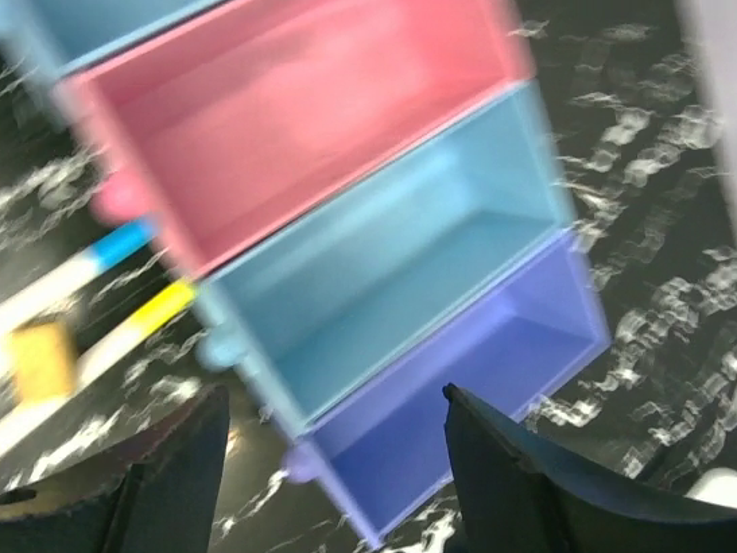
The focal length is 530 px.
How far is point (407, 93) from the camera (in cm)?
28.1
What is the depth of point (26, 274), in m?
0.232
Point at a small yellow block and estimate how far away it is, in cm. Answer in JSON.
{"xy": [43, 356], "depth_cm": 22.6}
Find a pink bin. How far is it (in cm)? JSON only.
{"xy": [247, 113], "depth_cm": 25.1}
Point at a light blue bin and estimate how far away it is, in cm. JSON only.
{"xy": [325, 302], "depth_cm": 29.0}
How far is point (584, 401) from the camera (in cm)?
39.6
